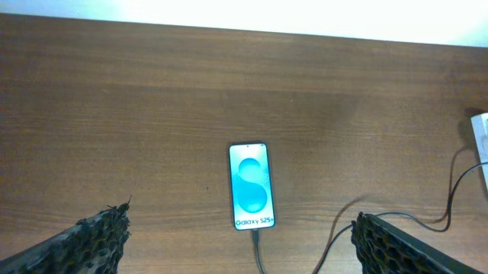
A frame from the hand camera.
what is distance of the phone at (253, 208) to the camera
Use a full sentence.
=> In camera coordinates, the phone at (253, 208) has a depth of 46.0 centimetres.
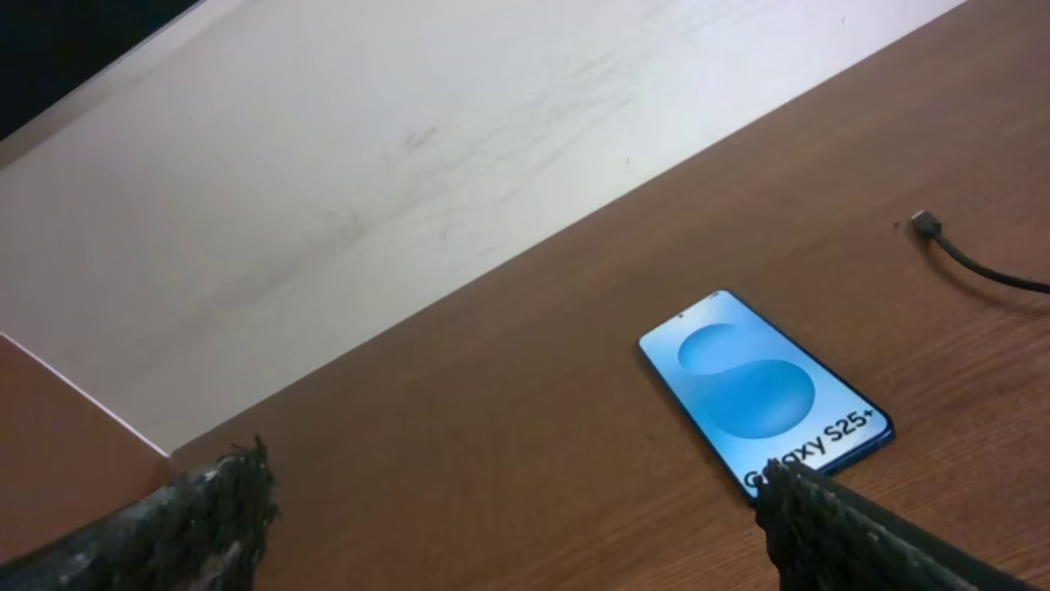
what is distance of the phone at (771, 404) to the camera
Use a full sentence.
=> In camera coordinates, the phone at (771, 404) has a depth of 28.4 centimetres.
